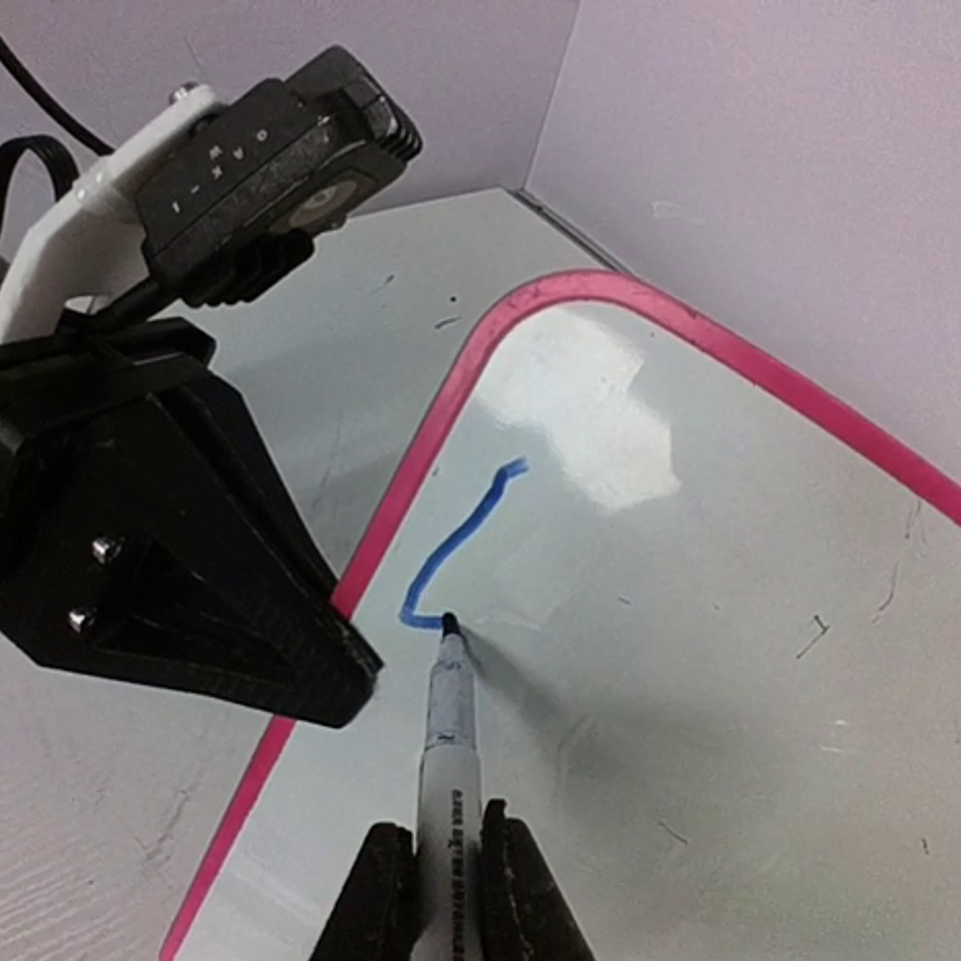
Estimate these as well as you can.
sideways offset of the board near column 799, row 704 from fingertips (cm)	right: 6
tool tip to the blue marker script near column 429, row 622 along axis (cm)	5
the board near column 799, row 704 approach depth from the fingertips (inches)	1
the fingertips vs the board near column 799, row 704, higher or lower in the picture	lower
